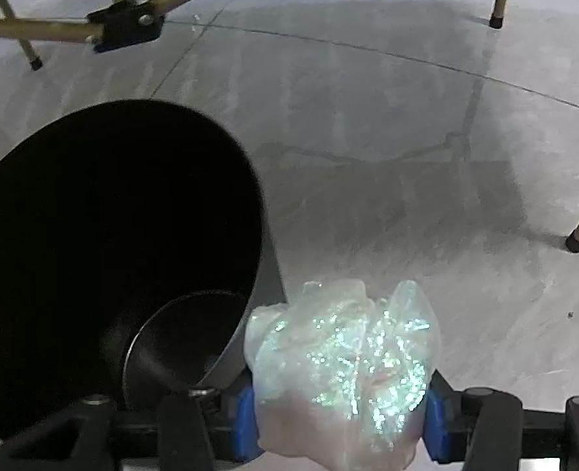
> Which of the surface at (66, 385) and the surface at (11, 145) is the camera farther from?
the surface at (11, 145)
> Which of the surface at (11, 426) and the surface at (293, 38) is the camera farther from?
the surface at (293, 38)
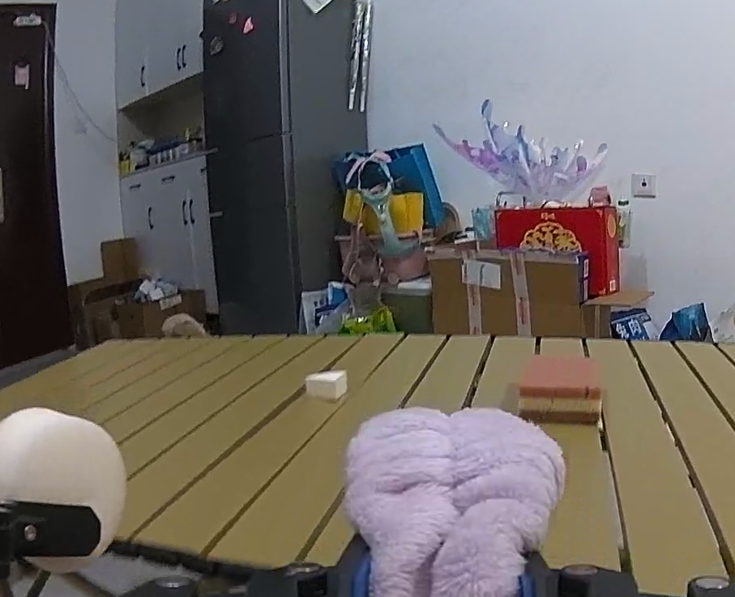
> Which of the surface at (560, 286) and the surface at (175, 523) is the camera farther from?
the surface at (560, 286)
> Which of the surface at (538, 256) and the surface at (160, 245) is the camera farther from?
the surface at (160, 245)
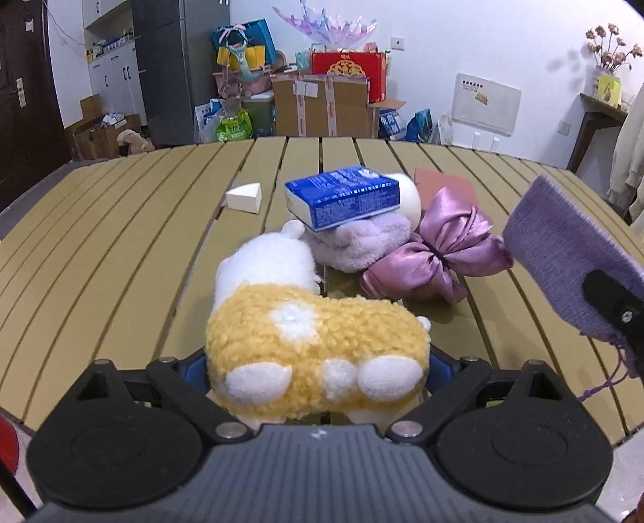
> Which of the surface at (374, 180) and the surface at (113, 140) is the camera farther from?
the surface at (113, 140)
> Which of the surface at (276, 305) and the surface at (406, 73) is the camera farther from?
the surface at (406, 73)
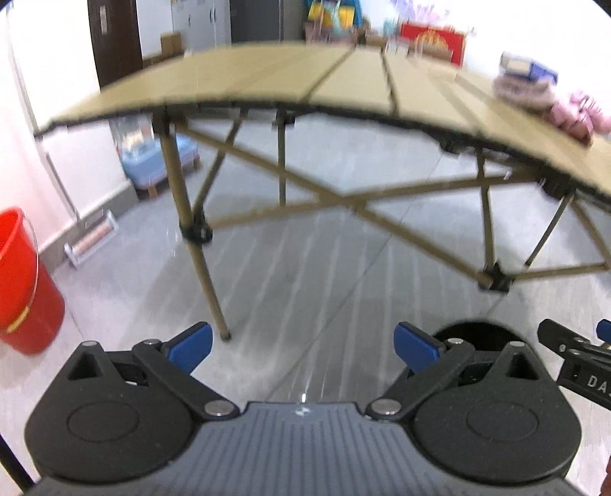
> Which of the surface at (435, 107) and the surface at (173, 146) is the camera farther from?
the surface at (173, 146)
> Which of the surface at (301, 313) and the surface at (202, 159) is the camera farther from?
the surface at (202, 159)
